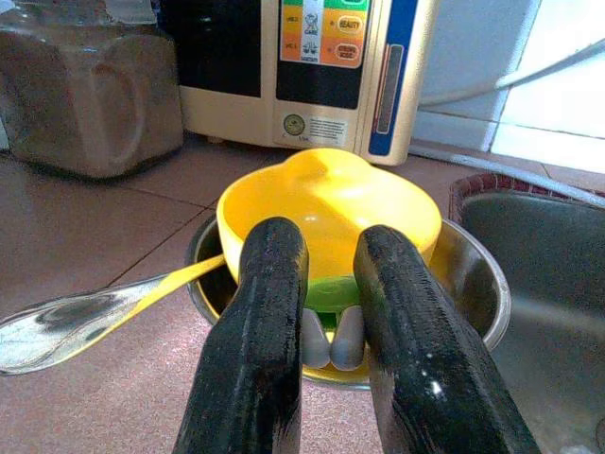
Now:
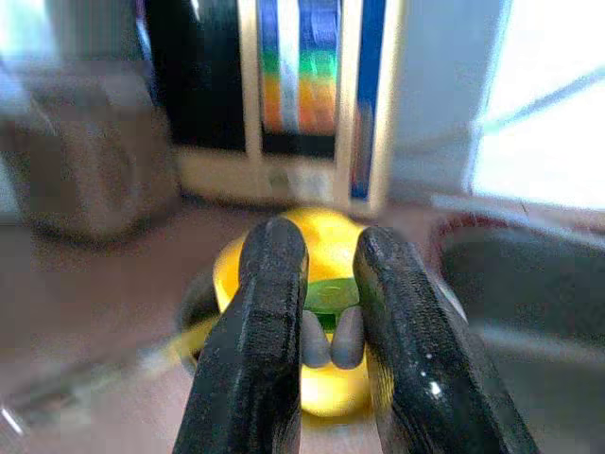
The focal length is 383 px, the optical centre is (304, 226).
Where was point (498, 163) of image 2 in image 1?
[524, 122]
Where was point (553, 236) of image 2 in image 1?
[579, 201]
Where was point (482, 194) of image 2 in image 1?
[505, 153]
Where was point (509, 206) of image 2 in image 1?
[532, 170]
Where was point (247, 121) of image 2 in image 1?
[262, 56]
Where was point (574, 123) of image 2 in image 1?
out of view
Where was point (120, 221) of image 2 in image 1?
[122, 159]
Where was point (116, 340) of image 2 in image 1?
[118, 281]
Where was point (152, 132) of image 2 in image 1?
[158, 63]
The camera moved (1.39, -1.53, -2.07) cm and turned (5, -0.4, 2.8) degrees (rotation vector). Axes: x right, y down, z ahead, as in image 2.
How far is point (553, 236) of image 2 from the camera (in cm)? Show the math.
Same point in image 1: (579, 201)
Lens distortion: small
Corrected for the turn = (579, 201) rotated by (-5, 0.4, -2.8) degrees = (581, 221)
Disparity in x = 581 - 553 = 28 px
Pixels from centre = 581 - 304 = 277 px
Depth = (focal length * move right - pixels from centre * move ahead) / disparity = (383 * 1.39 - 277 * (-2.07)) / 28 = (532.37 - (-573.39)) / 28 = 1105.76 / 28 = 39.5 cm
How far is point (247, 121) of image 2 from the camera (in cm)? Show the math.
Same point in image 1: (262, 56)
Lens distortion: small
Corrected for the turn = (262, 56) rotated by (-5, 0.4, -2.8) degrees = (259, 97)
Disparity in y = 97 - 121 = -24 px
Pixels from centre = 97 - 226 = -129 px
Depth = (focal length * move down - pixels from centre * move ahead) / disparity = (383 * (-1.53) - (-129) * (-2.07)) / (-24) = (-585.99 - 267.03) / (-24) = -853.02 / (-24) = 35.5 cm
